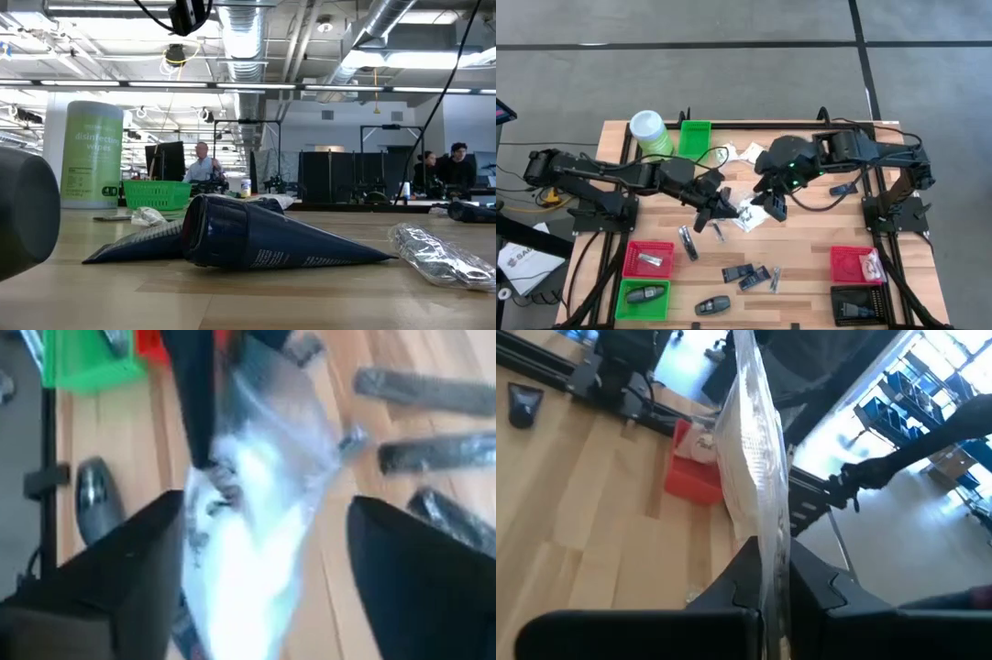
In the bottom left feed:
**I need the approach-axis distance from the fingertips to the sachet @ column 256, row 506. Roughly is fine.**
Close to 3 centimeters.

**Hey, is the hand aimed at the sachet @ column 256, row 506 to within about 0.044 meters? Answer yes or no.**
yes

